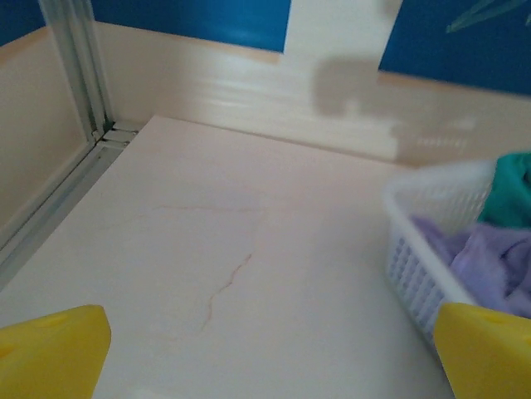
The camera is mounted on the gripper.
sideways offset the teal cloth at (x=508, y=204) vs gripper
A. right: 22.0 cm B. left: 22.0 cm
A
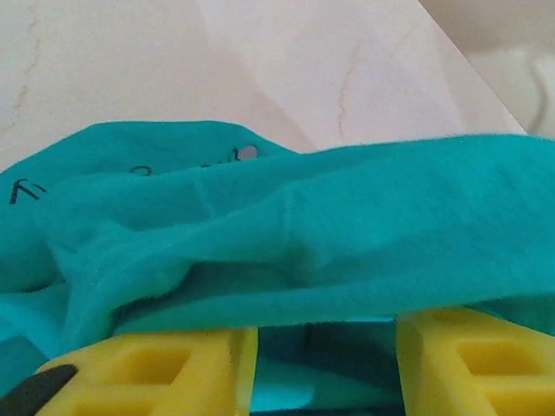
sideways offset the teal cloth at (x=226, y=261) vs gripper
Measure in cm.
Left: 1.7 cm.
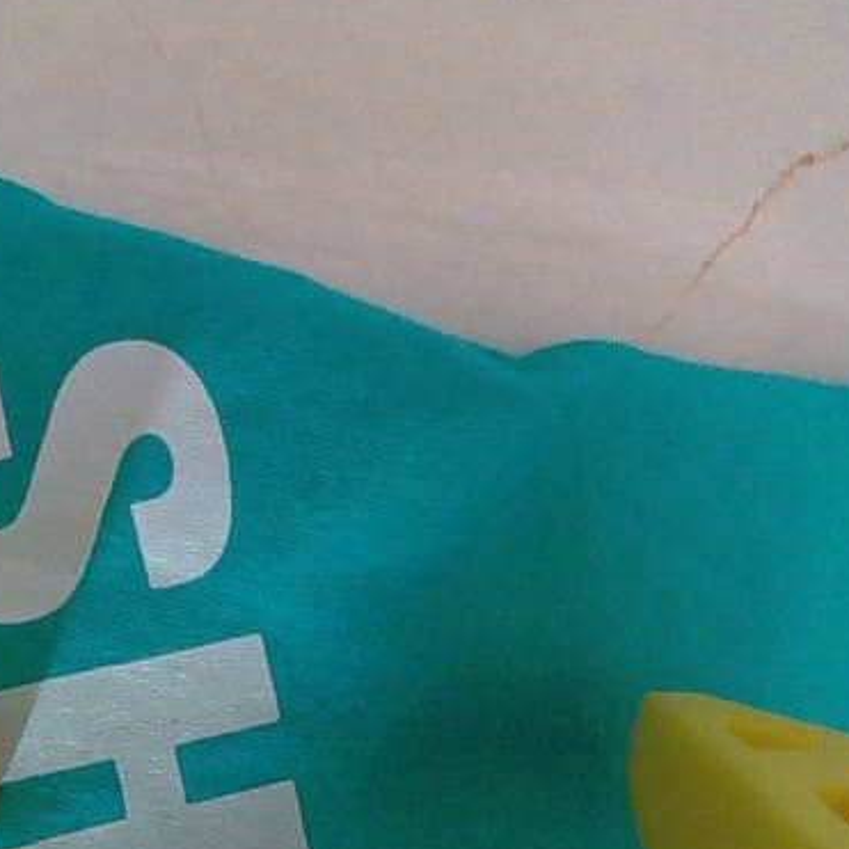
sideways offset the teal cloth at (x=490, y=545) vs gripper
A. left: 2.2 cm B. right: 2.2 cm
B
